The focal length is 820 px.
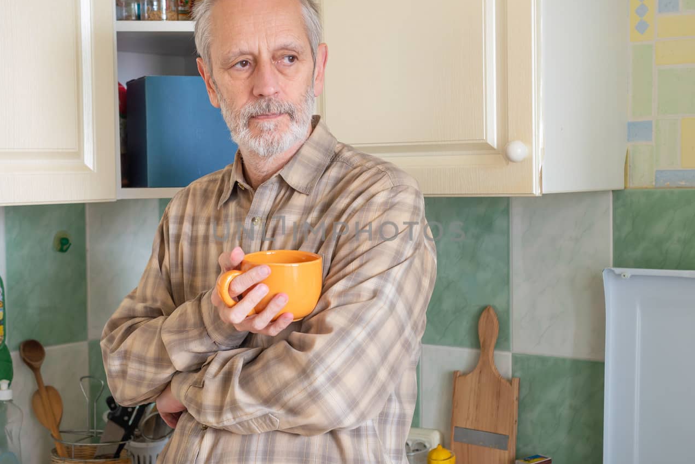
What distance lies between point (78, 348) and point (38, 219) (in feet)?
1.15

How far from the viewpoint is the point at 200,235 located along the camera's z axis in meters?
1.38

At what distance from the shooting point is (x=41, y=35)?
4.97ft

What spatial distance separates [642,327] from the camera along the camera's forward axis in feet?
5.23

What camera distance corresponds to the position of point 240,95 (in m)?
1.30

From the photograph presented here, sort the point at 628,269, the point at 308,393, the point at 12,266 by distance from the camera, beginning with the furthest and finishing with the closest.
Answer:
the point at 12,266 → the point at 628,269 → the point at 308,393

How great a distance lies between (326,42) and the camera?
1.54m

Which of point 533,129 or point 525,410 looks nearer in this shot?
point 533,129

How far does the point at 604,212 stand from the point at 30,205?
131 centimetres

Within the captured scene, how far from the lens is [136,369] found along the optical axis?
125 cm

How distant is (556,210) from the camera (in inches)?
67.8

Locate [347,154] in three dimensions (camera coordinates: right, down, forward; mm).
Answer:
(0, -124, 1312)

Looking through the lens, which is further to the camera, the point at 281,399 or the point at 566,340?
the point at 566,340

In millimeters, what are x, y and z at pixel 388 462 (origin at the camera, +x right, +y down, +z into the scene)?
(59, 334, 1193)

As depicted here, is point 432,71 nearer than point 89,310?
Yes

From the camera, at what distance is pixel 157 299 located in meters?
1.37

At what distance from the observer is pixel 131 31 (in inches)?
68.7

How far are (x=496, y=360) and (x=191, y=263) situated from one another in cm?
76

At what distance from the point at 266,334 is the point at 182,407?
0.27 m

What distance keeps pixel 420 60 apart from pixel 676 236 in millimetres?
612

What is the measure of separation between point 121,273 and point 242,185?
0.91 metres

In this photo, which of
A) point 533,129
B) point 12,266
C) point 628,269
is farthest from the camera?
point 12,266

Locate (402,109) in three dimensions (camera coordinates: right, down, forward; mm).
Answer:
(98, -221, 1472)
